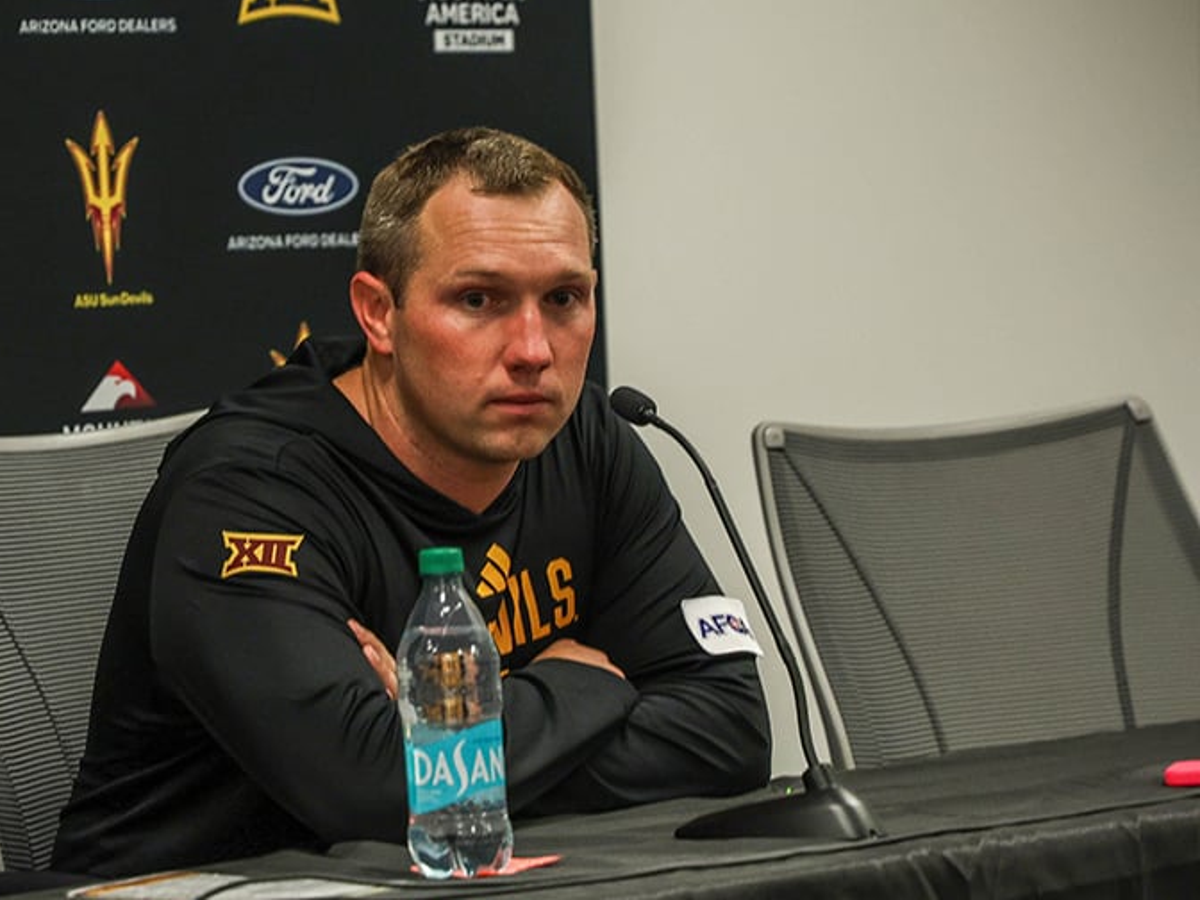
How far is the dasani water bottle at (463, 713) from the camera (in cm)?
289.2
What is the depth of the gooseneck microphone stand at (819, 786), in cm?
284.5
